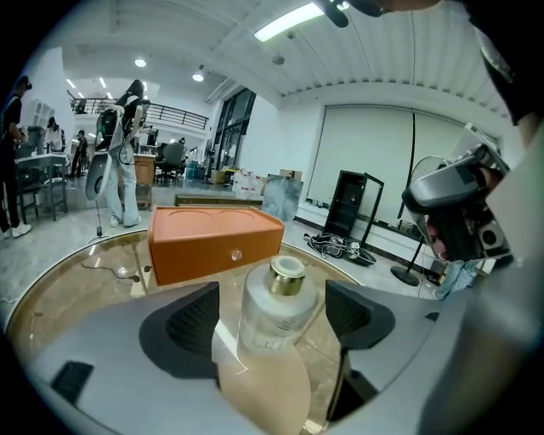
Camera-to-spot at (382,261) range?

approximately 1.5 metres

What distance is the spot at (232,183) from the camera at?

approximately 3.7 metres

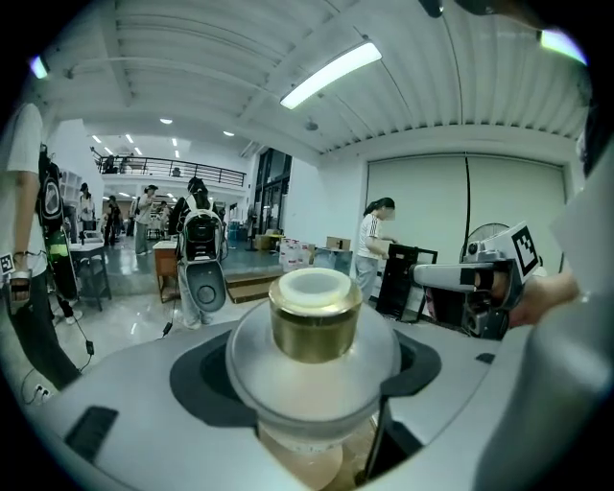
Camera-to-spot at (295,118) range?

approximately 1.9 metres

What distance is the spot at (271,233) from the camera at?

approximately 4.5 metres

